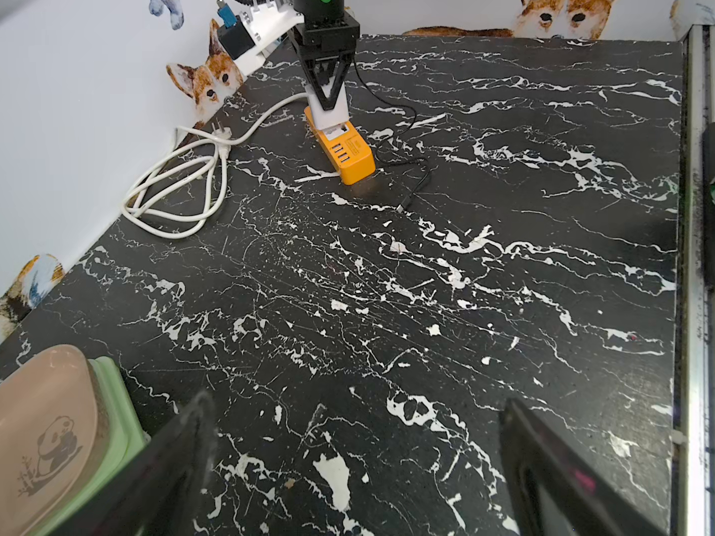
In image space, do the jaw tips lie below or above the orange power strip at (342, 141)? below
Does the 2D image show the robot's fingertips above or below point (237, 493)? above
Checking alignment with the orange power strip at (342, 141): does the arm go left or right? left
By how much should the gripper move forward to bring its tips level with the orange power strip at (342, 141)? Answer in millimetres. 404 mm
